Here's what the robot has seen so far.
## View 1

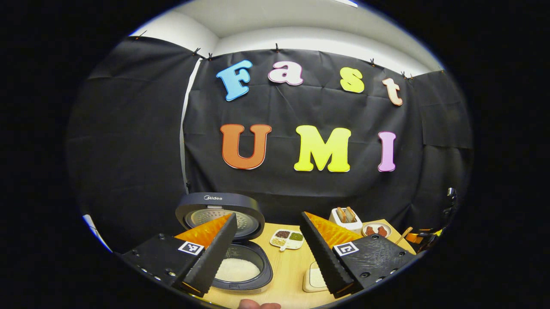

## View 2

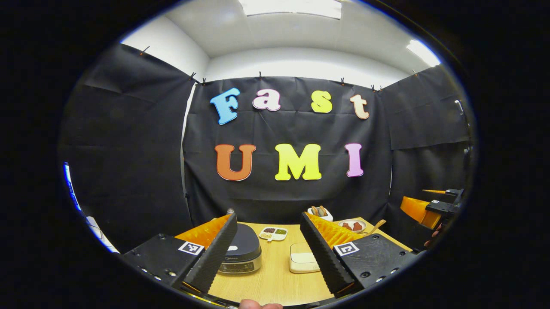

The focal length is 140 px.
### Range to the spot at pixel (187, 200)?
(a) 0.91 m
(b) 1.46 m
a

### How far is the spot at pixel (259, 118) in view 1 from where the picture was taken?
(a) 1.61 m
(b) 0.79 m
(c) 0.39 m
b

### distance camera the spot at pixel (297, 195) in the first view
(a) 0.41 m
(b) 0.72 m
b

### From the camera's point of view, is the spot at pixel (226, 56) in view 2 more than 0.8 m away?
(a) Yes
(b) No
a

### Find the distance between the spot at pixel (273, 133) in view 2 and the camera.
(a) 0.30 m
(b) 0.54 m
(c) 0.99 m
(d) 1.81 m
c

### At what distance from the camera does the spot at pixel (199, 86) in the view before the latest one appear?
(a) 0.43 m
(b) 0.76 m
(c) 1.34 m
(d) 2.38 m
b

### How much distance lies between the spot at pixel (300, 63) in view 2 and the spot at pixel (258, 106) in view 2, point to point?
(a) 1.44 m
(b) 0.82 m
b

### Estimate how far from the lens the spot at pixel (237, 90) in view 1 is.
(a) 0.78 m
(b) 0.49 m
a

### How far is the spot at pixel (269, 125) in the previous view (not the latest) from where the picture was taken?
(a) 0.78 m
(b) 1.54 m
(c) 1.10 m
a

